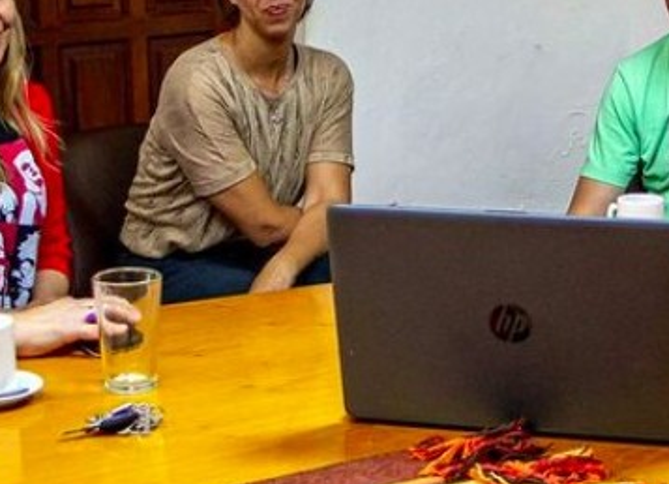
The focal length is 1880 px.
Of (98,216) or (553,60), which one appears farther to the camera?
(553,60)

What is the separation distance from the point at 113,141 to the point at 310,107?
1.23 feet

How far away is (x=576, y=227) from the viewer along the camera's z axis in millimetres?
1836

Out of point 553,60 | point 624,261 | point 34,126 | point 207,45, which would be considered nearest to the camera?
point 624,261

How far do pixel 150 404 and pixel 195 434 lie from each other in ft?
0.39

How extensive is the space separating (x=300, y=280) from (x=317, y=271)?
0.05m

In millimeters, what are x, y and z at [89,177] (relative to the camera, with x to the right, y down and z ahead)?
(-443, -117, 3410)

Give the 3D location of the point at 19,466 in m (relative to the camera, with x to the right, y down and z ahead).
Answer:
(-0.31, 0.22, 1.90)

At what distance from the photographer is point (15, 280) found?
9.84ft

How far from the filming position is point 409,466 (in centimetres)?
189

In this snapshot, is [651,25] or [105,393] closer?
[105,393]

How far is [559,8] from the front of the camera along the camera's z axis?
189 inches

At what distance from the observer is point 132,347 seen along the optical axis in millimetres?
2145

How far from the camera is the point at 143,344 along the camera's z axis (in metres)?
2.15

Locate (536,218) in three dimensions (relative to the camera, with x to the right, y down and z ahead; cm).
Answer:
(20, -2, 185)

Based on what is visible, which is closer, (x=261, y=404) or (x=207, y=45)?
(x=261, y=404)

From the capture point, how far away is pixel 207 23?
4508mm

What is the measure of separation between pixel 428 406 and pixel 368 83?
2.64m

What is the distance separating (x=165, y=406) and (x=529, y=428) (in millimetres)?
414

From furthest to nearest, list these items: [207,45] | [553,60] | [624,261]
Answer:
[553,60] > [207,45] > [624,261]

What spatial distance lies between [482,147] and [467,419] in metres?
2.83

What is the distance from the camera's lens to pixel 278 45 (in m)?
3.49

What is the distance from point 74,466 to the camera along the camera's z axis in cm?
190
